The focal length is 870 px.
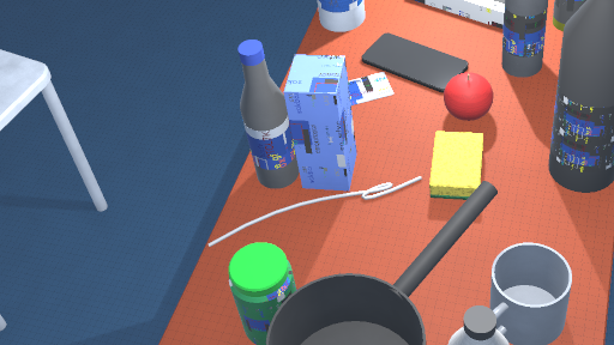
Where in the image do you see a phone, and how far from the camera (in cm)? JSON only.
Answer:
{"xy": [414, 61], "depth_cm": 133.5}

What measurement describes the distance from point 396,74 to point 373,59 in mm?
48

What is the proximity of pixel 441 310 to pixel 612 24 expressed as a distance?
0.38 meters

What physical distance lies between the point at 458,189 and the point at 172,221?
3.740 ft

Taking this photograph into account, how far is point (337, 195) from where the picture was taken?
1179mm

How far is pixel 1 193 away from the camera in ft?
7.48

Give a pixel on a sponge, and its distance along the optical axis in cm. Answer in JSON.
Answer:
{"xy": [456, 164], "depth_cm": 115.9}

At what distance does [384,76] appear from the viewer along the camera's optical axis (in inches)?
52.45

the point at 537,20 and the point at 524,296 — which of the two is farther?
the point at 537,20

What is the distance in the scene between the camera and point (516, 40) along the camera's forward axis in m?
1.25

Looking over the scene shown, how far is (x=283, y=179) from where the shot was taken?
3.921ft

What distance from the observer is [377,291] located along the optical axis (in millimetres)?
989

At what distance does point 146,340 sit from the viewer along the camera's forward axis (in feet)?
6.31

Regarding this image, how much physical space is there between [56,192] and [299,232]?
1278 millimetres

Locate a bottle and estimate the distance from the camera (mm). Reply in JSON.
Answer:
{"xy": [525, 8], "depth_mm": 1199}

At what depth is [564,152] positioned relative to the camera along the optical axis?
110.3 cm

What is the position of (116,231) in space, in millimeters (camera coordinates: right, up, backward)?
(-467, -146, -2143)

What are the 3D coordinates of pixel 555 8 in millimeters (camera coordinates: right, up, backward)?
(384, 253, -1337)
